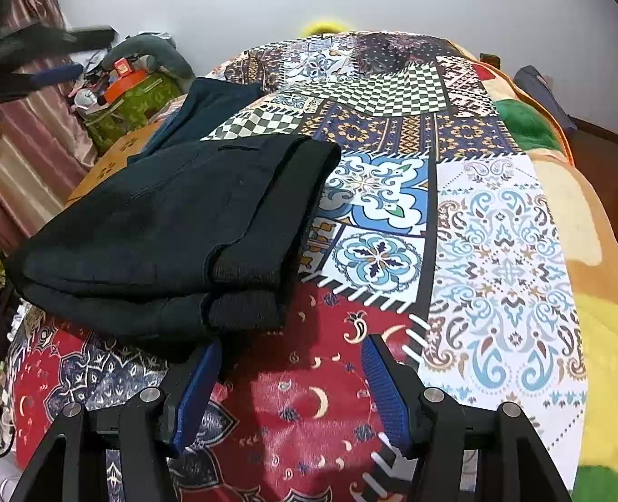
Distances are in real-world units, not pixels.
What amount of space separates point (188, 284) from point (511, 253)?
19.5 centimetres

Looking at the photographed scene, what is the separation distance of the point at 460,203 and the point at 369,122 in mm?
229

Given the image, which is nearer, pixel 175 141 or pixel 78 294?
pixel 78 294

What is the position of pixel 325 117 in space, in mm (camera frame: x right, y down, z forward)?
(25, -186, 359)

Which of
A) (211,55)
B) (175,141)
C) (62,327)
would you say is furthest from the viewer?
(211,55)

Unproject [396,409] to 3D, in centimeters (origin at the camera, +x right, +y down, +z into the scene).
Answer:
(2.7, 4.6, 7.1)

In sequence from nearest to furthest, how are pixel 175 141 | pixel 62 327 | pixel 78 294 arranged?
pixel 78 294 < pixel 62 327 < pixel 175 141

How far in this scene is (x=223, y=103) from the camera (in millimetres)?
544

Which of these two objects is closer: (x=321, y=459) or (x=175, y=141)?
(x=321, y=459)

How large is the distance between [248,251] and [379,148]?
260 millimetres

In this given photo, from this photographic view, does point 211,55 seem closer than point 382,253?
No

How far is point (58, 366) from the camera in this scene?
0.365ft

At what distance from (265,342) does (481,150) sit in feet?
0.908

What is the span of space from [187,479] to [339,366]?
92mm

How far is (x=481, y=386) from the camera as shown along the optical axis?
106 millimetres

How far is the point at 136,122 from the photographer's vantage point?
1.302 m

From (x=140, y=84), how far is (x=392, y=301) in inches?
70.16

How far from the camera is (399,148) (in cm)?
31.3

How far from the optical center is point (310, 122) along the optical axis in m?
0.359

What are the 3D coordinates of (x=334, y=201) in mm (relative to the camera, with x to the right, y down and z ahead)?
(23, -44, 248)

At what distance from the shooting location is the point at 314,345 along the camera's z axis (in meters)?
0.139

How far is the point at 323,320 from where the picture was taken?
15.2 centimetres

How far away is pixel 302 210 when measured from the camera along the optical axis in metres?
0.135
